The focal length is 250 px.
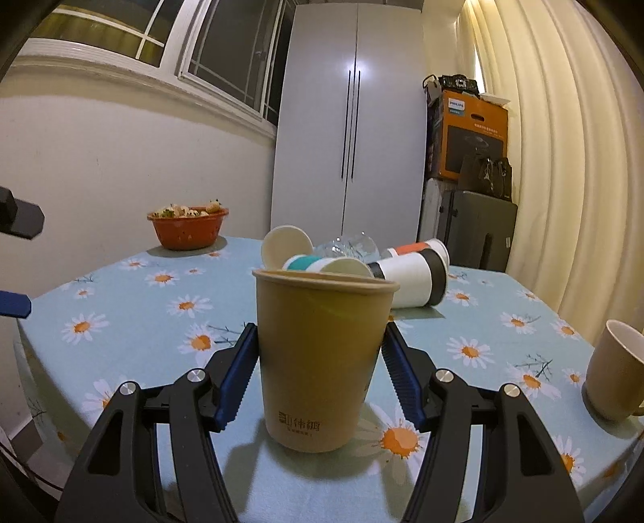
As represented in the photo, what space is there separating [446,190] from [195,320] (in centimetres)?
137.5

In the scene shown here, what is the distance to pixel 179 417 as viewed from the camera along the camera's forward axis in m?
0.053

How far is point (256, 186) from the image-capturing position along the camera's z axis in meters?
1.477

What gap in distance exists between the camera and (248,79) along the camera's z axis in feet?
3.621

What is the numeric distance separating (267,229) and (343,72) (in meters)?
1.275

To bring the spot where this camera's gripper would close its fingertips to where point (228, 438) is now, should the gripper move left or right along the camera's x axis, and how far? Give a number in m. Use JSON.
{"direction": "left", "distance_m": 0.053}

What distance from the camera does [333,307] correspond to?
8.6cm

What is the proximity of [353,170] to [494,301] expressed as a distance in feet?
4.484

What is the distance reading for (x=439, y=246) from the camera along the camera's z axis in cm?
35.1

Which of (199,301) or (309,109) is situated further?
(309,109)

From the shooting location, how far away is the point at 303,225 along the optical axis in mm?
1678

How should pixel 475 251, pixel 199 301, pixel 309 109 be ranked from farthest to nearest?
pixel 309 109 → pixel 475 251 → pixel 199 301

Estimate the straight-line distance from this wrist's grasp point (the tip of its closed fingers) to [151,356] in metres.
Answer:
0.148

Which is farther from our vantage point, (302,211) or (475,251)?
(302,211)

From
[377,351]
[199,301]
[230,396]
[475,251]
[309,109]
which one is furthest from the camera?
[309,109]

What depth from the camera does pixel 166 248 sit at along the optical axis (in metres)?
0.444

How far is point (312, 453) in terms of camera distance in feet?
0.353

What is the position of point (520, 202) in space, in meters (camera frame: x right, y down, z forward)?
(0.984, -0.317, 0.879)

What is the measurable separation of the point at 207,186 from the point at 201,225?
0.681 m

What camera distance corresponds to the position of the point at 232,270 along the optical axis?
1.207 feet

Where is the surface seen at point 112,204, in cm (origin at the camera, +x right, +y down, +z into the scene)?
(-60.2, -18.4, 51.2)

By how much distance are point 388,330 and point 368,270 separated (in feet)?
0.393

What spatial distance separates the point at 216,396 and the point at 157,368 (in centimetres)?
12.7

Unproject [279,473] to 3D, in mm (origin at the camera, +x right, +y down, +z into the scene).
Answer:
(-20, 106, 93)

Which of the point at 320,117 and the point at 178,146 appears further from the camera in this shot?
the point at 320,117

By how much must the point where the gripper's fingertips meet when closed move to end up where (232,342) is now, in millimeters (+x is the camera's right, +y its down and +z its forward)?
(-77, 30, 71)

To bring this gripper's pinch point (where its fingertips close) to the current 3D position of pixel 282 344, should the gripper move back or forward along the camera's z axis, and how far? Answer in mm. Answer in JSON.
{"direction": "back", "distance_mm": 36}
